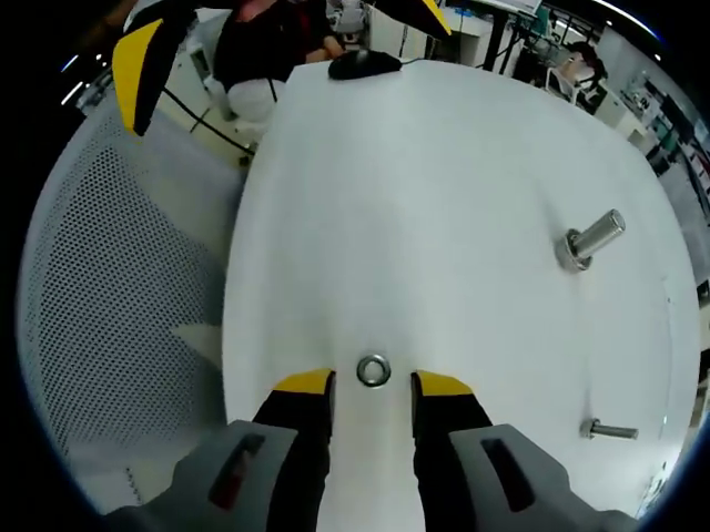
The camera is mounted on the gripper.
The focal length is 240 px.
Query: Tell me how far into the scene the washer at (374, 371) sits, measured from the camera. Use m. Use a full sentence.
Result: From the lens, the washer at (374, 371) is about 0.123 m away.
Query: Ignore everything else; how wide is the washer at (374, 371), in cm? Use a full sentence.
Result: The width of the washer at (374, 371) is 1.9 cm.
